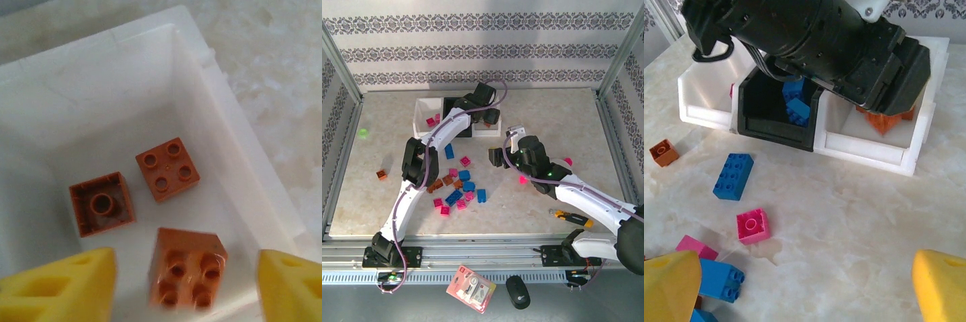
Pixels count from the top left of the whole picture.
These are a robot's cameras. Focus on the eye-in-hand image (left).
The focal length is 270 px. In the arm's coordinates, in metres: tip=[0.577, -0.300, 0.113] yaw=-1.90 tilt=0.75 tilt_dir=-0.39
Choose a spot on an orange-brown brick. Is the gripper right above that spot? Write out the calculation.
Orange-brown brick: pixel (187, 277)
Where the gripper would land: (181, 258)
Offset right in the image ≈ 0.003 m
Offset up in the image ≈ -0.009 m
Image right, in the arm's axes = (cos(yaw), sin(yaw)) = (cos(-1.90), sin(-1.90)) = (-0.323, -0.946)
Image up, in the arm's axes = (-sin(yaw), cos(yaw)) = (0.946, -0.323)
Move = offset right · image right + offset up · image up = 0.003 · (-0.323, -0.946) + (-0.009) · (0.946, -0.323) = (-0.009, 0.000) m
New position = tip + move = (0.577, -0.300) + (-0.009, 0.000) = (0.568, -0.300) m
Distance to move = √((-0.009)² + 0.000²) = 0.009 m
Lined up (within 0.02 m)? 0.009 < 0.02, so yes
